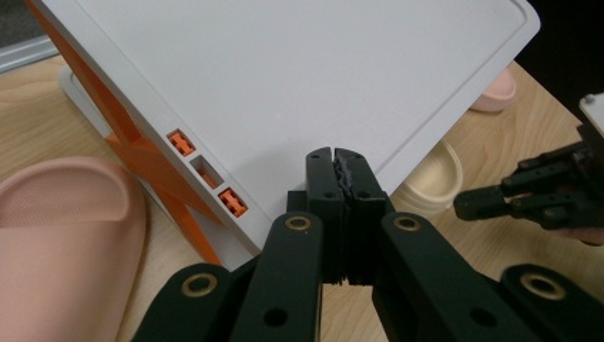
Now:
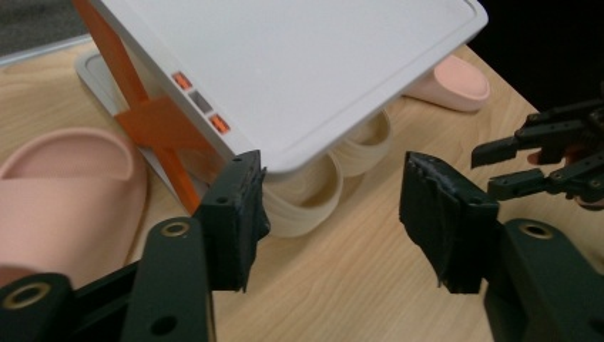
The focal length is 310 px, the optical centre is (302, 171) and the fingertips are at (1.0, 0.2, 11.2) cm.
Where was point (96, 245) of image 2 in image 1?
[90, 306]
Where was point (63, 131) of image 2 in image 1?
[47, 164]
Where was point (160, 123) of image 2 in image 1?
[156, 170]
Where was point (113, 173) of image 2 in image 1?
[106, 211]
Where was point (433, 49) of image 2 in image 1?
[483, 68]
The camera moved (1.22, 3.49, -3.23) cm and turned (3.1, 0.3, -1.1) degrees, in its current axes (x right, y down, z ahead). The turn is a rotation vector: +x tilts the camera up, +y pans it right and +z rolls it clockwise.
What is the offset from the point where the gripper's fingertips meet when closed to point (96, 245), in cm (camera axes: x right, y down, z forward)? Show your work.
In image 1: (90, 306)
Lens distortion: small
With the camera's turn undone = (90, 306) rotated by (-3.1, -0.3, 1.1) degrees = (79, 323)
Shift in y = 323 − 245 = 78 px
Pixels from centre = 323 − 171 = 152 px
Depth = (focal length × move down − pixels from centre × move ahead) / shift = (310 × 3.49 − 152 × (-3.23)) / 78 = (1081.9 − (-490.96)) / 78 = 1572.86 / 78 = 20.2 cm
Right of the camera = (x − centre x) × depth / focal length = (96 − 302) × 20.2 / 310 = -13.4 cm
Down from the camera = (y − centre y) × depth / focal length = (245 − 171) × 20.2 / 310 = 4.8 cm
Offset = (right, down, depth) − fingertips = (-13.4, 4.8, 20.2) − (1.0, 0.2, 11.2) = (-14.4, 4.6, 9.0) cm
Between the fingers? no
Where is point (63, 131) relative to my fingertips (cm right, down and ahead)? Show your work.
In image 1: (47, 164)
Lens distortion: small
With the camera's turn undone = (47, 164) rotated by (-3.1, -0.3, 1.1) degrees = (44, 176)
Shift in y = 176 − 131 = 45 px
Pixels from centre = 176 − 171 = 5 px
Depth = (focal length × move down − pixels from centre × move ahead) / shift = (310 × 3.49 − 5 × (-3.23)) / 45 = (1081.9 − (-16.15)) / 45 = 1098.05 / 45 = 24.4 cm
Right of the camera ≈ -19.0 cm
Down from the camera ≈ -3.1 cm
Offset = (right, down, depth) − fingertips = (-19.0, -3.1, 24.4) − (1.0, 0.2, 11.2) = (-20.0, -3.3, 13.2) cm
Between the fingers? no
